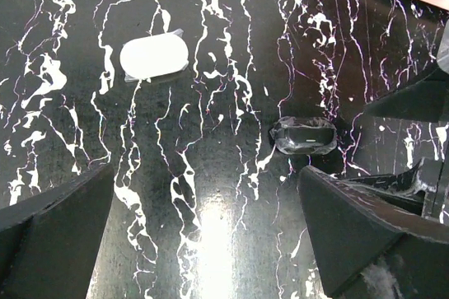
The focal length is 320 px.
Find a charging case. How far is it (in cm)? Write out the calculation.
Pixel: (154, 58)
Endpoints: (121, 66), (188, 51)
Span in the image = sqrt((188 - 121)**2 + (66 - 51)**2) = 69 px
True span ~ 6.8 cm
Depth = focal length * true span / span in the image = 320 * 6.8 / 69 = 31.5 cm
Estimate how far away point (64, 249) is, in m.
0.099
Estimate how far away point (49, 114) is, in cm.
30.9
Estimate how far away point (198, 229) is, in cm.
31.2
